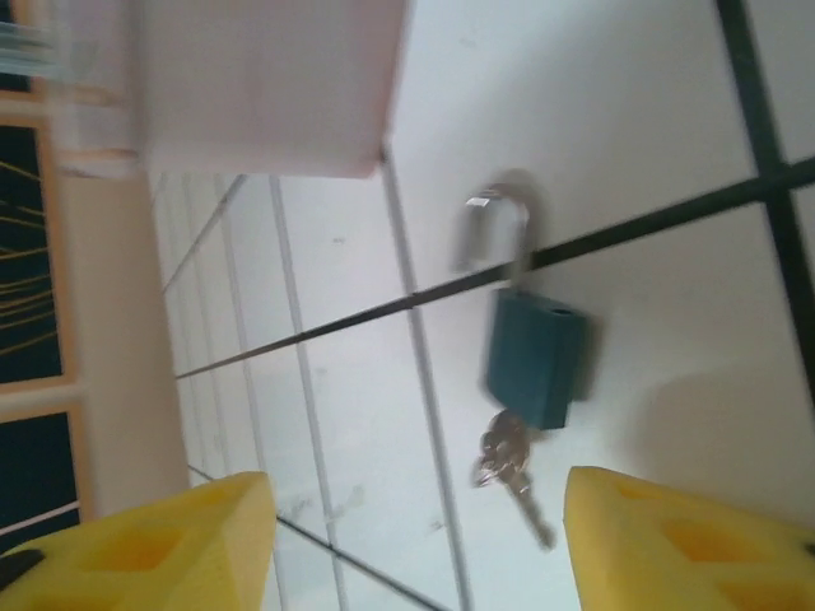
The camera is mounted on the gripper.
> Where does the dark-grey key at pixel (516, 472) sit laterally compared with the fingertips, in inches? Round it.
About 1 in right.
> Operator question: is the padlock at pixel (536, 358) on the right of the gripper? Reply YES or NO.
YES
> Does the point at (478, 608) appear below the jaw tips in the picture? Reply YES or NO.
YES.
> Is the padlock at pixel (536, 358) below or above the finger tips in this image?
In the image, the padlock at pixel (536, 358) is above the finger tips.
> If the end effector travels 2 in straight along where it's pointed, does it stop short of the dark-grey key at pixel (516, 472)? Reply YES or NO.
NO
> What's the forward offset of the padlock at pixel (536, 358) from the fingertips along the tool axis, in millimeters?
Roughly 21 mm.
